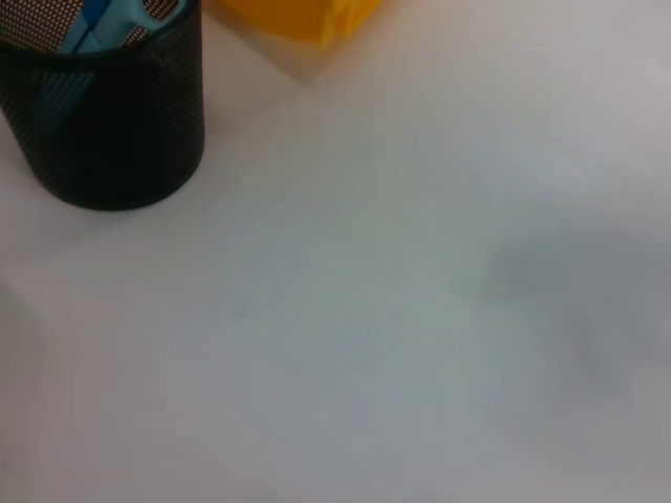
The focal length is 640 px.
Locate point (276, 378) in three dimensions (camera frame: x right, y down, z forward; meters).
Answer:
(-0.021, 0.052, 0.263)

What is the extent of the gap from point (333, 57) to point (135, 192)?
129 mm

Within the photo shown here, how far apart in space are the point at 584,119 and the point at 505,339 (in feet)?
0.442

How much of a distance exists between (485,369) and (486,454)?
0.116 feet

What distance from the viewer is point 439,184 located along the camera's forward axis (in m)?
0.312

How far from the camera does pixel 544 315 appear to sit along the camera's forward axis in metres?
0.294

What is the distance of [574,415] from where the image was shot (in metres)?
0.277

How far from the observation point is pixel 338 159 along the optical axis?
12.13 inches

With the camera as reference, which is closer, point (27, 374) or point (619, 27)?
point (27, 374)

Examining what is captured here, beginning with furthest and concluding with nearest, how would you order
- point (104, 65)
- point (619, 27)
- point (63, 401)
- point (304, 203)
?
point (619, 27), point (304, 203), point (63, 401), point (104, 65)

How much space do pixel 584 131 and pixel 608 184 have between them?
0.032 metres

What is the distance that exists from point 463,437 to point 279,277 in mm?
103

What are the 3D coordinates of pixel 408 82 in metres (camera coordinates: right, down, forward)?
(0.042, -0.089, 0.332)

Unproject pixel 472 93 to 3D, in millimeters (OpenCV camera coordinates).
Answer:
(75, -84, 336)

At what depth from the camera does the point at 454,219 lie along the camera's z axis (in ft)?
1.003

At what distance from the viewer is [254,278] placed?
0.278 metres

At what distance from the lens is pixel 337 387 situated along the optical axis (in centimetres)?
26.6

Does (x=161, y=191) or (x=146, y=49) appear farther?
(x=161, y=191)

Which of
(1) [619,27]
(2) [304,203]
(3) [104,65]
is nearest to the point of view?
(3) [104,65]

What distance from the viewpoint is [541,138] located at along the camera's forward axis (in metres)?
0.332

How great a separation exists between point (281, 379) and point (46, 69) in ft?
0.471

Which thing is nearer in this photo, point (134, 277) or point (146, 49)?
point (146, 49)

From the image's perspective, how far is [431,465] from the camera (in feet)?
0.851
